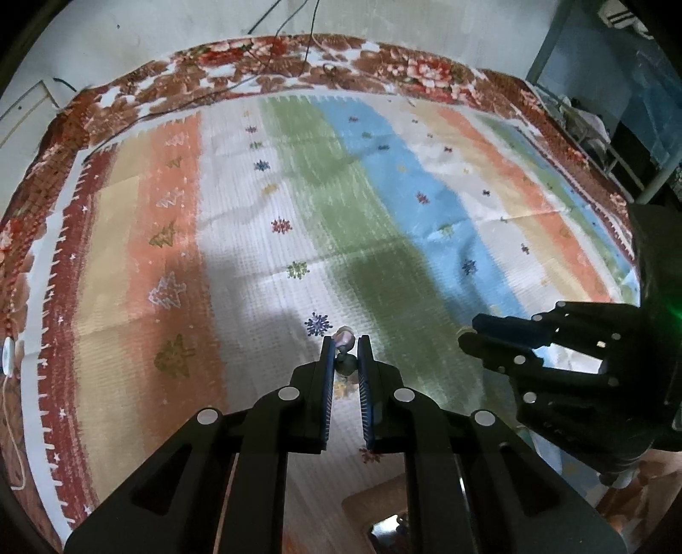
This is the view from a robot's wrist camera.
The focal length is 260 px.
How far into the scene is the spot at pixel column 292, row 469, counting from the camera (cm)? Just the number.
16.0
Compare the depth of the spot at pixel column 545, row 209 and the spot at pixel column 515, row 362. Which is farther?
spot at pixel column 545, row 209
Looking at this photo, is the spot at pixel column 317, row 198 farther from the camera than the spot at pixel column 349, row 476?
yes
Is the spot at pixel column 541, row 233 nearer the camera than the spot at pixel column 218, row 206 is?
no
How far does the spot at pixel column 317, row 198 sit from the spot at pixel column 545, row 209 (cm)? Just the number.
47.3
